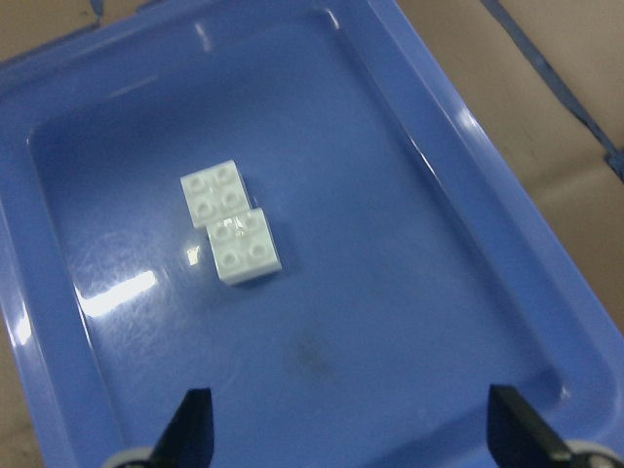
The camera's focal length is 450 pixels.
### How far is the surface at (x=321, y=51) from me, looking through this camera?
approx. 0.299 m

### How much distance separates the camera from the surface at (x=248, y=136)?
approx. 0.284 m

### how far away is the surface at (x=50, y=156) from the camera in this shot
approx. 0.288 m

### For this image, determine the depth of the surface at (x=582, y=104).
approx. 0.278 m

